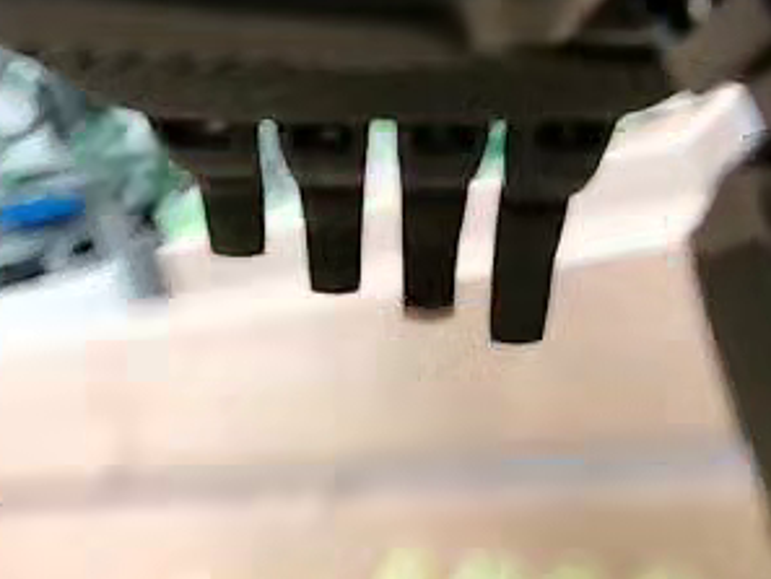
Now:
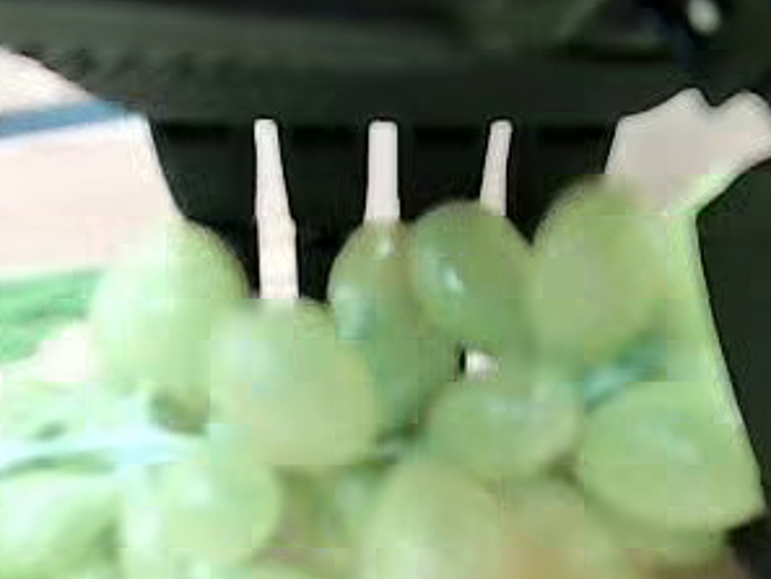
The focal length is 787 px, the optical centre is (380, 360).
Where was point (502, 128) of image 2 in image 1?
on the gripper
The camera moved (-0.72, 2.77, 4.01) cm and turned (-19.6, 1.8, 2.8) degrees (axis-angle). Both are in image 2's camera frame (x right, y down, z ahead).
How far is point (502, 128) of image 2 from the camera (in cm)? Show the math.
Same point in image 1: it moves with the camera, so can't triangulate
Estimated depth: about 9.7 cm
